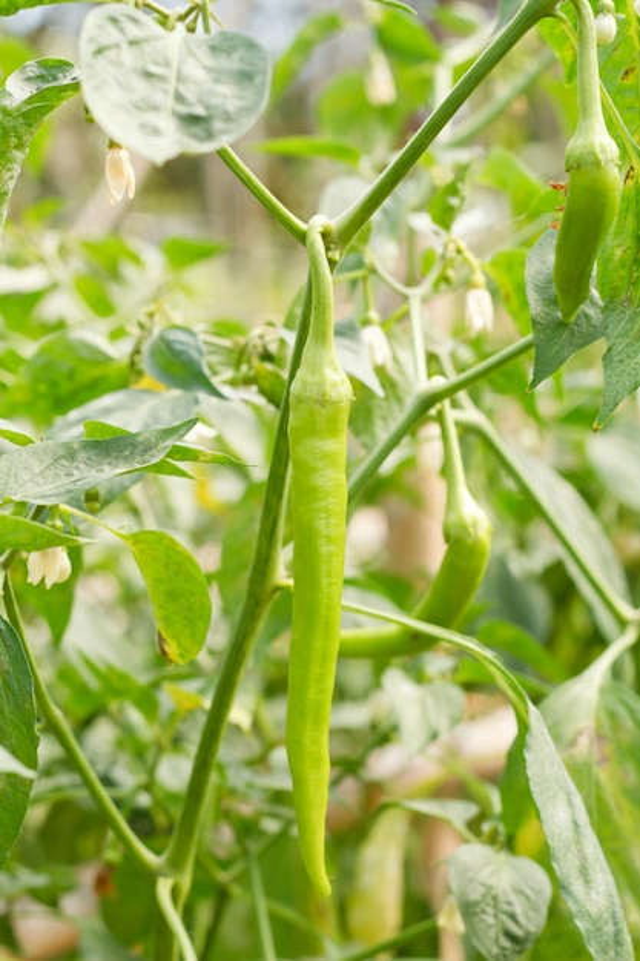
Side to side, the width of the background leaf @ (169, 83) is about 4 cm.
Taking its longest dimension, the green chili pepper @ (318, 554) measures about 15 cm.
Measured end to end, the green stem @ (241, 642) is approximately 16 cm.
